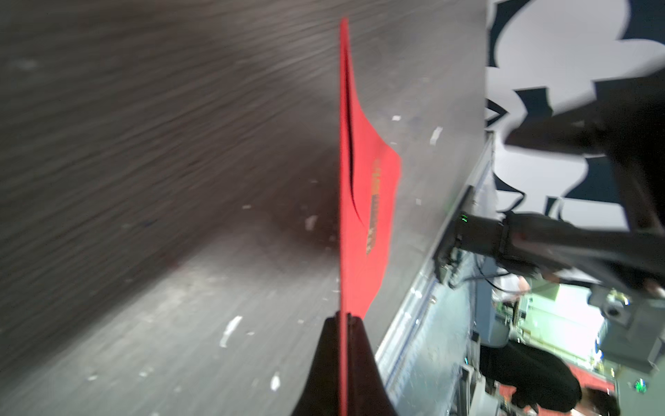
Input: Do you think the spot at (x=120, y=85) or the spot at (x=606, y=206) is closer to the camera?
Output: the spot at (x=120, y=85)
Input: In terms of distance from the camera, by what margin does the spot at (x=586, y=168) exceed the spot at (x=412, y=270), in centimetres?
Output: around 20.3 cm
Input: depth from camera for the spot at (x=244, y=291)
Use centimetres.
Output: around 13.3 cm
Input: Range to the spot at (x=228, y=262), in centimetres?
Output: around 12.4 cm
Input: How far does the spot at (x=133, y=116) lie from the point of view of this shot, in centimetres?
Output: around 8.8 cm
